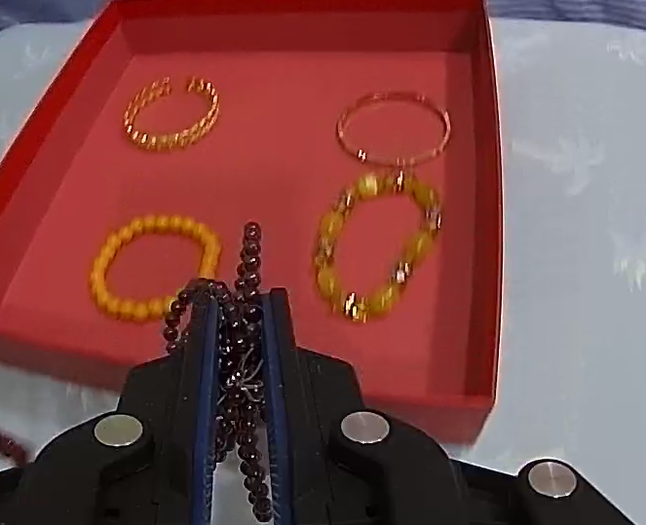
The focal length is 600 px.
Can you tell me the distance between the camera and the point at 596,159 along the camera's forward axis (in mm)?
291

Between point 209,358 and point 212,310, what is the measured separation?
0.014 metres

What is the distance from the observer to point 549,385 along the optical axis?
23.3 cm

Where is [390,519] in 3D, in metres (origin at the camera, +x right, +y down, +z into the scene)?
(0.009, 0.031, 0.069)

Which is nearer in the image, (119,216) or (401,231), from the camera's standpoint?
(401,231)

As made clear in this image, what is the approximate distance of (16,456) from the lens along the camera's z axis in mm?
237

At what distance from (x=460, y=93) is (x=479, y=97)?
2.8cm

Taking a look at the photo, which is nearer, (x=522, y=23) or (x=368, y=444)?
(x=368, y=444)

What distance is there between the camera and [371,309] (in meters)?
0.259

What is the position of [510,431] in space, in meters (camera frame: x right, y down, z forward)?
(0.075, 0.068, 0.226)

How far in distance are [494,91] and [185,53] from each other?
216 millimetres

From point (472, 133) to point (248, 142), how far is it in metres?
0.122

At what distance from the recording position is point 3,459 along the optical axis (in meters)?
0.237

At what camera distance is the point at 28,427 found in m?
0.245

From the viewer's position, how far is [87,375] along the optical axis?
23.5cm

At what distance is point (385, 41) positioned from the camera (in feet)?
1.141

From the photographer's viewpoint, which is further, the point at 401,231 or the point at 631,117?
the point at 631,117

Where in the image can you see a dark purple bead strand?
(243, 279)
